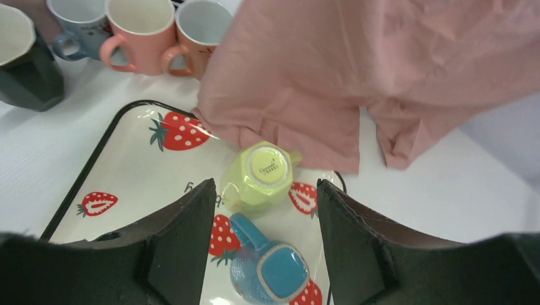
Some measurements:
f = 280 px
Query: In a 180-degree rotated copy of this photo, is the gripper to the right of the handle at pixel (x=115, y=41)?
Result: no
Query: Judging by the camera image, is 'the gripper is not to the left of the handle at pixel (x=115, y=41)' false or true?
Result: true
